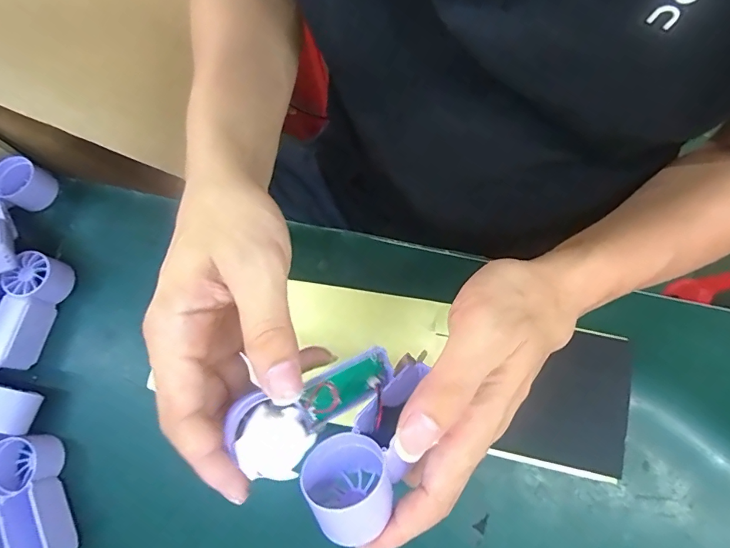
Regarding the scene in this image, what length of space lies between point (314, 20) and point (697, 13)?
0.722 ft

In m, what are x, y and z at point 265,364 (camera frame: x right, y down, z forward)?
(-0.044, 0.040, 0.196)

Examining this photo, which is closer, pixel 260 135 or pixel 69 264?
pixel 260 135

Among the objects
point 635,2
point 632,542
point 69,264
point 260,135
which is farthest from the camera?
point 69,264

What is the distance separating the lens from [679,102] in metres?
0.242

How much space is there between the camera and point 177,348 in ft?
0.632

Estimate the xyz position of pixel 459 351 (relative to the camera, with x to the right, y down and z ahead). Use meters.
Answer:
(0.042, 0.034, 0.191)

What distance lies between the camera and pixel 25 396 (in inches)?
13.28

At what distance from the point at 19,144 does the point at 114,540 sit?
0.345 m

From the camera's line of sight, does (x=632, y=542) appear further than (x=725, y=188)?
Yes

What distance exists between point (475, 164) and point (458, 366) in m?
0.207

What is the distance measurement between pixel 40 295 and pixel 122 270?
6.2 centimetres

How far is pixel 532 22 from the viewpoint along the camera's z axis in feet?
0.779

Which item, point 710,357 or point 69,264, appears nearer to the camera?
point 710,357

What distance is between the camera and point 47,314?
369 mm

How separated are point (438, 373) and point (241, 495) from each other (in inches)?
4.10

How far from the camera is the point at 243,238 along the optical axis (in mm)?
196

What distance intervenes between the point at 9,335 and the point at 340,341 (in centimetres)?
25.7

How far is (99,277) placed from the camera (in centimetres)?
39.5

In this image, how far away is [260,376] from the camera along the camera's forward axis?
19.6cm

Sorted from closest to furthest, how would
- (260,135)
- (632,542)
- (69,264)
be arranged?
(260,135), (632,542), (69,264)

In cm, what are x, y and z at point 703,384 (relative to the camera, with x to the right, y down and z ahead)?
(26.1, 8.5, 33.1)

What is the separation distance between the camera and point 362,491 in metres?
0.218
